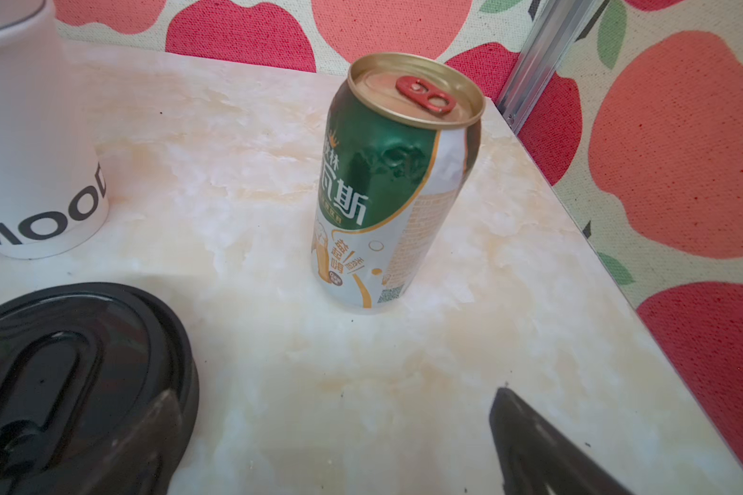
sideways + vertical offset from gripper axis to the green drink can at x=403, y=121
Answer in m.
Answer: 0.025 metres right / 0.068 metres up
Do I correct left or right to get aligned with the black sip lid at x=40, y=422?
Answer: left
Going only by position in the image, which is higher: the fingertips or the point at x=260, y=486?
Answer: the fingertips
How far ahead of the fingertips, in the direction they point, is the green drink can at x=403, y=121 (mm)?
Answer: approximately 50 millimetres
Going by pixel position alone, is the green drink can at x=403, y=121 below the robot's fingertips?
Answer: no
